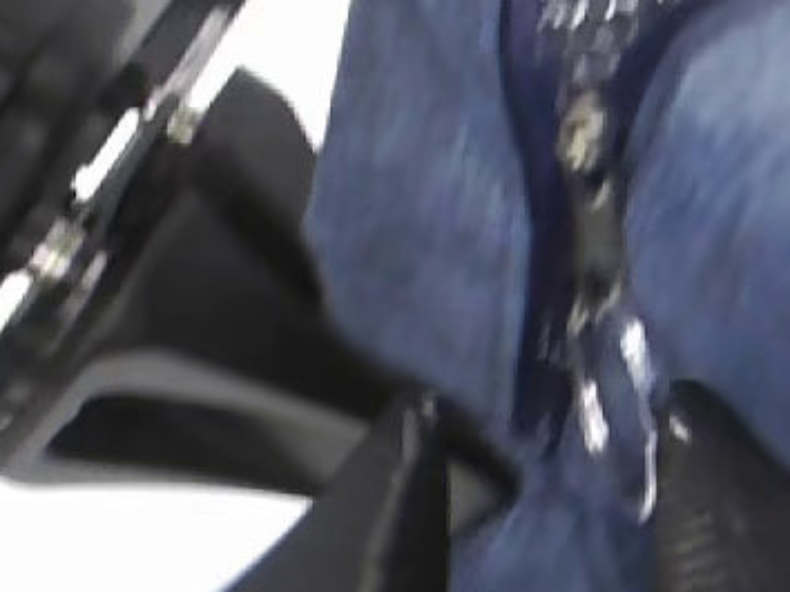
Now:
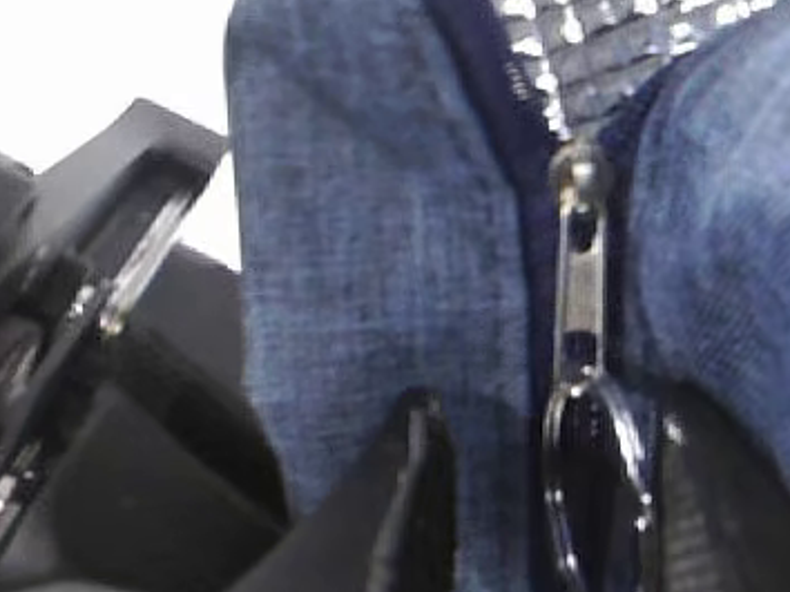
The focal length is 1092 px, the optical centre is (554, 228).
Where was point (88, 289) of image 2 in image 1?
[158, 90]
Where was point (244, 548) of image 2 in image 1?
[289, 323]
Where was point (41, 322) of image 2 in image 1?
[123, 123]
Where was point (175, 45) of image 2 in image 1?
out of view
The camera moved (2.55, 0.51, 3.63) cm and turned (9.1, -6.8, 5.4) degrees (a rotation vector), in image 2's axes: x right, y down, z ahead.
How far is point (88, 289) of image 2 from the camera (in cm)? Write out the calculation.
Match in image 1: (158, 90)
Lens distortion: small
Corrected for the turn = (158, 90) rotated by (-9.1, 6.8, -5.4) degrees = (298, 296)
Shift in x = 298 - 88 = 210 px
Pixels from centre = 298 - 554 = -256 px
Depth = (focal length · move right - pixels from centre · move ahead) / shift = (1092 · 2.55 - (-256) · 3.63) / 210 = (2784.6 - (-929.28)) / 210 = 3713.88 / 210 = 17.7 cm
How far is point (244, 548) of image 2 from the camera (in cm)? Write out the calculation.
Match in image 1: (289, 323)
Lens distortion: small
Corrected for the turn = (289, 323) rotated by (-9.1, 6.8, -5.4) degrees = (436, 517)
Shift in x = 436 - 244 = 192 px
Pixels from centre = 436 - 554 = -118 px
Depth = (focal length · move right - pixels from centre · move ahead) / shift = (1092 · 2.55 - (-118) · 3.63) / 192 = (2784.6 - (-428.34)) / 192 = 3212.94 / 192 = 16.7 cm
